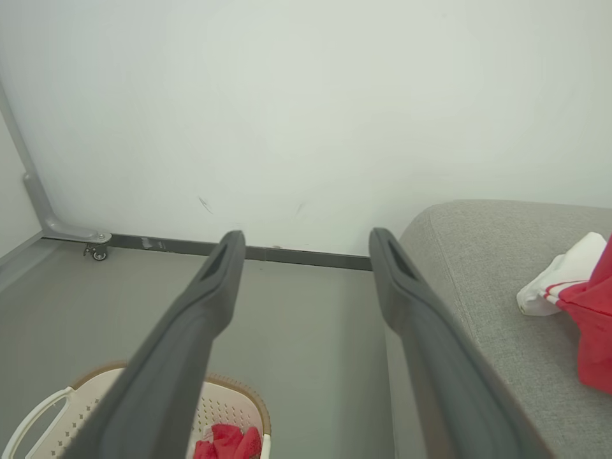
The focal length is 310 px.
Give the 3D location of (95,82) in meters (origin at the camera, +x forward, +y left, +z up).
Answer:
(0.677, 0.470, 0.330)

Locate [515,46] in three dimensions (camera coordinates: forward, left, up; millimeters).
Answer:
(531, -351, 307)

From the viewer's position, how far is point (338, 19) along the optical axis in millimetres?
555

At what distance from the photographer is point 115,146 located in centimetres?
75.7

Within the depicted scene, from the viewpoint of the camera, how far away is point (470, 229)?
0.40 metres

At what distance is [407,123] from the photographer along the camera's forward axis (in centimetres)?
63.8

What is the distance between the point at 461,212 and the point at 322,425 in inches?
16.18

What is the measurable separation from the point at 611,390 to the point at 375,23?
0.58m

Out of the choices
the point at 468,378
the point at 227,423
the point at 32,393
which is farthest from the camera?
the point at 32,393

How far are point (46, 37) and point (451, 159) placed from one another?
905 millimetres

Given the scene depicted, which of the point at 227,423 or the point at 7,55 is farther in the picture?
the point at 7,55

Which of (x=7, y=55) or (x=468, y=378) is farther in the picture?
(x=7, y=55)

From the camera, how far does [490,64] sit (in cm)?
55.4

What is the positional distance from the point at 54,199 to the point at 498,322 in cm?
107.2

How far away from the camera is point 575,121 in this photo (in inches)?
22.89

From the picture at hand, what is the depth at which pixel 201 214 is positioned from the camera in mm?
834

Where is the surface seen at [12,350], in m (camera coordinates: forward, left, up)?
(0.623, 0.620, -0.258)

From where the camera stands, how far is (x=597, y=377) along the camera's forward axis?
0.21 meters

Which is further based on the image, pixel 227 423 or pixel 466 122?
pixel 466 122

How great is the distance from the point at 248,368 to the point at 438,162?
1.867 ft

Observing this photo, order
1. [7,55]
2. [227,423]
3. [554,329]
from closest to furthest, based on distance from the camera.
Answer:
[554,329] → [227,423] → [7,55]

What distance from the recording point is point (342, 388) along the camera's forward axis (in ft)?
1.94

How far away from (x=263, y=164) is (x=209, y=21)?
0.977 feet
